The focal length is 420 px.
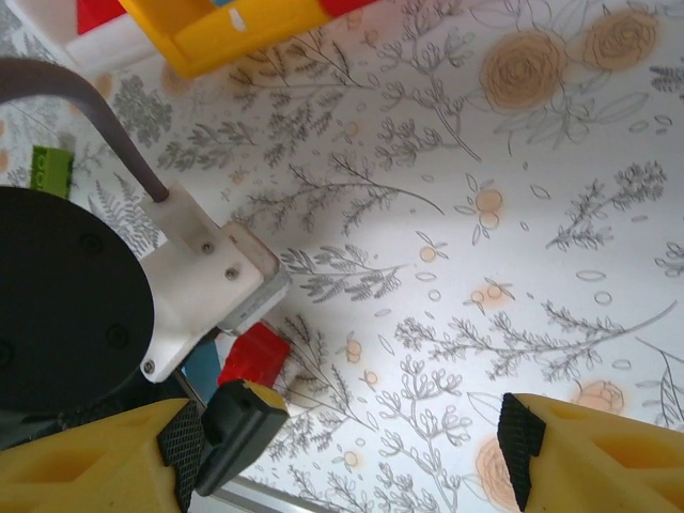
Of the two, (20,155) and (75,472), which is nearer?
(75,472)

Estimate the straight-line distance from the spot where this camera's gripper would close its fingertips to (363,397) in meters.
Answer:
0.17

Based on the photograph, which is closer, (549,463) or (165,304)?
(549,463)

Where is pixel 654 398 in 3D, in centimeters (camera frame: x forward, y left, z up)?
(17.9, -13.5, -6.2)

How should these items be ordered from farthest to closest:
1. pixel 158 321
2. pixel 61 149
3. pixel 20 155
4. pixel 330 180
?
pixel 20 155
pixel 61 149
pixel 330 180
pixel 158 321

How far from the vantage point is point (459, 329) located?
222 mm

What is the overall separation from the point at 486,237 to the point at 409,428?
0.12 metres

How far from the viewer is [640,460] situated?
7.0 centimetres

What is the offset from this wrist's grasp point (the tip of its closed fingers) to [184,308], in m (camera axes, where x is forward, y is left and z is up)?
(0.087, 0.071, 0.013)

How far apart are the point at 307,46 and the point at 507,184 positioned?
0.515 feet

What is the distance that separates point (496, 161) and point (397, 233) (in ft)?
0.21

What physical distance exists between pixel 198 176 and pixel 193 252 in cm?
15.5

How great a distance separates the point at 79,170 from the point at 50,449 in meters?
0.42

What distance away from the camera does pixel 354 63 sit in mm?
251

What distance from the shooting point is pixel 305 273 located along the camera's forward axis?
0.891ft

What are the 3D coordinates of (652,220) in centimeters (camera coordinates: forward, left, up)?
(17.9, -13.3, 1.5)

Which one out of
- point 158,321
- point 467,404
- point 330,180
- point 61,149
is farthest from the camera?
point 61,149

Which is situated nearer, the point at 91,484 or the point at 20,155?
the point at 91,484

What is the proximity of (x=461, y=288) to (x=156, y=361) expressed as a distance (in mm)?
152

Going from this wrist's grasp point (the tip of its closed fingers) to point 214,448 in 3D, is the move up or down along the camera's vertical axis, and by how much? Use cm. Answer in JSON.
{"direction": "down", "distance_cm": 5.7}

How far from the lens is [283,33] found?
0.24 m

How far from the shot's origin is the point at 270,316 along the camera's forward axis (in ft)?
0.94

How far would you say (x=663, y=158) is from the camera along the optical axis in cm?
17.7

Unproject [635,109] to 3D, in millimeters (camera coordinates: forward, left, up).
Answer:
(181, -128, 64)

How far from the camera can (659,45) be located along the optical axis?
0.18 metres

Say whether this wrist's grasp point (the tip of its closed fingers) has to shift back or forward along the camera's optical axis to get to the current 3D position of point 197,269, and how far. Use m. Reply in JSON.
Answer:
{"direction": "forward", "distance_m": 0.091}

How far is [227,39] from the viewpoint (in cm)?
25.6
